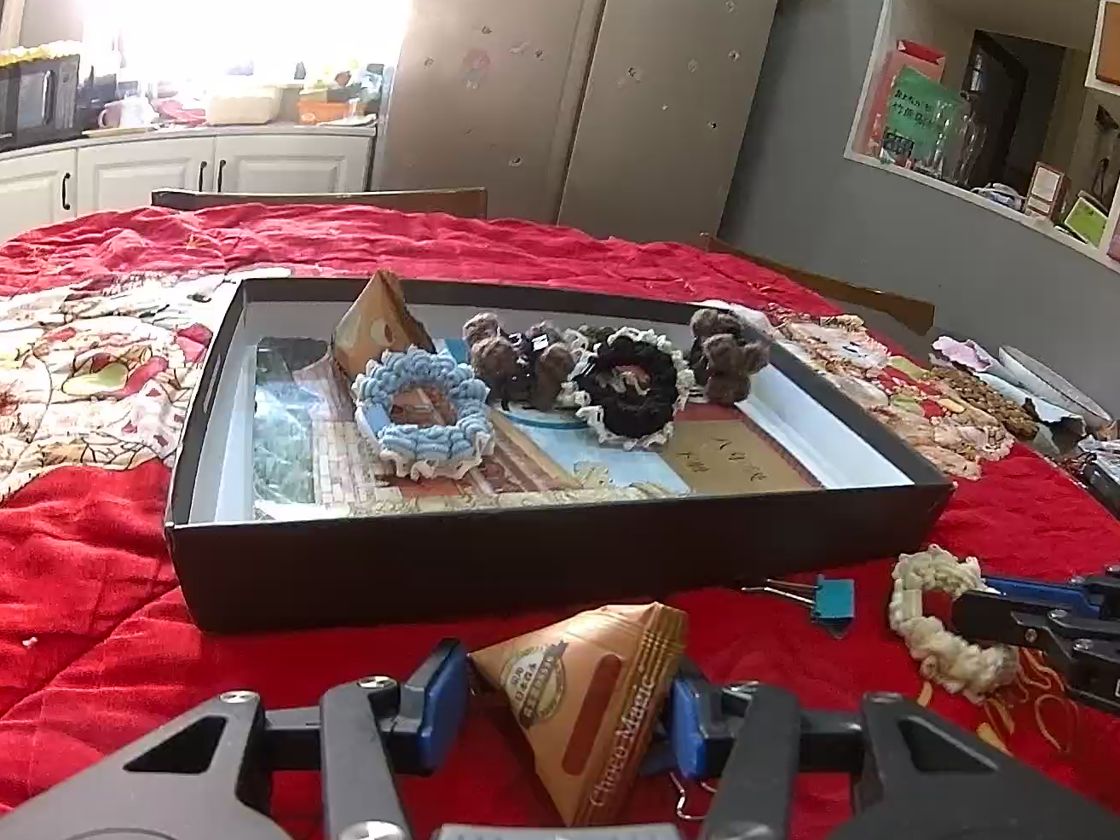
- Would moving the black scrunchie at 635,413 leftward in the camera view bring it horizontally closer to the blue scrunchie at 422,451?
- yes
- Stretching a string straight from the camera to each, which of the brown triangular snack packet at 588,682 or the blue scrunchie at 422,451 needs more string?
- the blue scrunchie
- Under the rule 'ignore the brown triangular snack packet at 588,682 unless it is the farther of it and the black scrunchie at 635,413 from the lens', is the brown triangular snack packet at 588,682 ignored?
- yes
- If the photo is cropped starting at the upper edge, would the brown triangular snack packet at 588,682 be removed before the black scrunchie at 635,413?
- no
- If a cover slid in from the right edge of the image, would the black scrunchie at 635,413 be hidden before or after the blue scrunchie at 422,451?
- before
